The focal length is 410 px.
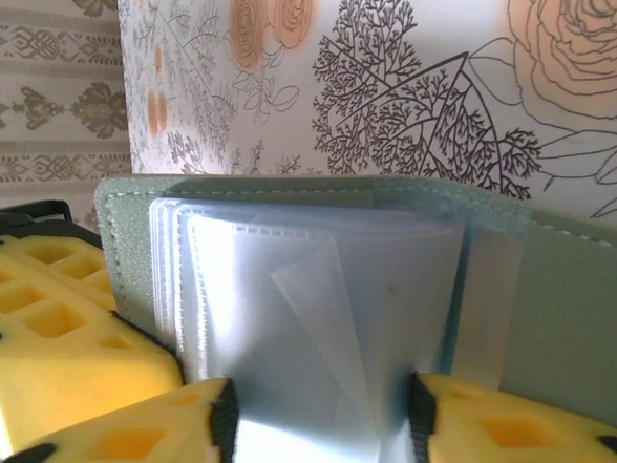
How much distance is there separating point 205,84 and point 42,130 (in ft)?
1.235

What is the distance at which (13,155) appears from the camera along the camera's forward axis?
492mm

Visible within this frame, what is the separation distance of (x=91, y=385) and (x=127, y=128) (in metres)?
0.528

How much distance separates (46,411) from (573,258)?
0.099 m

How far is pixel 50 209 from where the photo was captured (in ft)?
0.522

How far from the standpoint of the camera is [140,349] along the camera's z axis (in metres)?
0.088

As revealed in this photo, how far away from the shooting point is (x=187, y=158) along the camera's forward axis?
0.923 feet

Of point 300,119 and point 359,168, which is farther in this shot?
point 300,119

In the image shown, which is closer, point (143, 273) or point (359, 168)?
point (143, 273)

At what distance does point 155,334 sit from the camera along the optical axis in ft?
0.300

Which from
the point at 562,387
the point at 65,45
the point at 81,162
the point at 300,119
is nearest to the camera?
the point at 562,387

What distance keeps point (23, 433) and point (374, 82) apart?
11.3 centimetres

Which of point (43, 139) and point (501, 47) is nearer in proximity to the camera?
point (501, 47)

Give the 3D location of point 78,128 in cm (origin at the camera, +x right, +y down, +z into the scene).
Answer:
(-28.8, -12.8, 51.7)

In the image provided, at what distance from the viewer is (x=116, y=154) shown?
0.547m

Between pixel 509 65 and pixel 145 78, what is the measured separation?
0.358 metres

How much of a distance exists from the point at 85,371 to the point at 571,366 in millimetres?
89

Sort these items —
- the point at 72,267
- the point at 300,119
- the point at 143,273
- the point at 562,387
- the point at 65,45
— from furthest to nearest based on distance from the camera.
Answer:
the point at 65,45 > the point at 300,119 > the point at 72,267 > the point at 143,273 > the point at 562,387

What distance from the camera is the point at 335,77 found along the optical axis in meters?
0.127

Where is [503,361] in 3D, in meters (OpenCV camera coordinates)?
(0.035, 0.024, 0.073)

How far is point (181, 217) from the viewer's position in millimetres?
79

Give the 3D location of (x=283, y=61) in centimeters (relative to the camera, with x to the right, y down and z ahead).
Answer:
(-0.9, -6.3, 15.3)

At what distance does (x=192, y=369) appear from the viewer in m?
0.089
